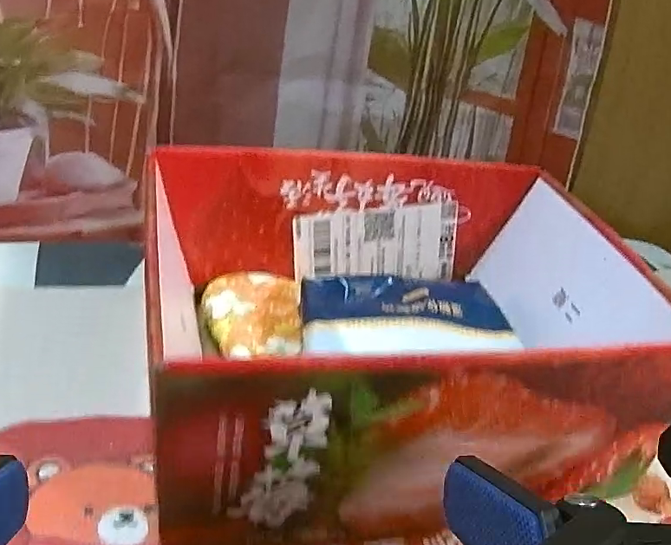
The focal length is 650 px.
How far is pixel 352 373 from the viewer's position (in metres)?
0.25

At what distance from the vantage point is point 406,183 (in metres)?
0.46

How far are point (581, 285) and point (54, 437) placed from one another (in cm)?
34.6

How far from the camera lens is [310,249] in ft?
1.52

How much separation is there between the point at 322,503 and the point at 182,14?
47.1cm

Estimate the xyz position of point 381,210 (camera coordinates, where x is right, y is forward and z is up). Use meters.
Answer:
(0.034, 0.462, 0.045)

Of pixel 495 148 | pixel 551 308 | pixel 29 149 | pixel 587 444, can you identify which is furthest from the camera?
pixel 495 148

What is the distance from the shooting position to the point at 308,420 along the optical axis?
259mm

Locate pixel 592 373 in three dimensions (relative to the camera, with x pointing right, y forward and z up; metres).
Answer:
(0.124, 0.286, -0.046)

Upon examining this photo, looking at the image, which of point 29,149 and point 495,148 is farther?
point 495,148

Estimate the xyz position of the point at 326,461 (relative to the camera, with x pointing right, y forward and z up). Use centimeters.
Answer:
(-0.3, 27.6, -8.3)

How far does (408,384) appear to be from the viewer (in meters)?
0.26

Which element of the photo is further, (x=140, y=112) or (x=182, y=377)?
(x=140, y=112)

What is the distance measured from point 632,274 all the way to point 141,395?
0.32m

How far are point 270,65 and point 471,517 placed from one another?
22.23 inches

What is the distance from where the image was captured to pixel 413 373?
0.26m

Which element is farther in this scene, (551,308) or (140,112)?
(140,112)

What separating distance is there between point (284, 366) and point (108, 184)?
477 millimetres

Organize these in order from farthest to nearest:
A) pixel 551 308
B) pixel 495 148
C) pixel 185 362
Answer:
pixel 495 148, pixel 551 308, pixel 185 362

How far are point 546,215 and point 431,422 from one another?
241 mm

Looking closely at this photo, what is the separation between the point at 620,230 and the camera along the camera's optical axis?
79.0 cm

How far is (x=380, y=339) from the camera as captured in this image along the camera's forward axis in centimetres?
37.2

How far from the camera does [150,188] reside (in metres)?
0.36
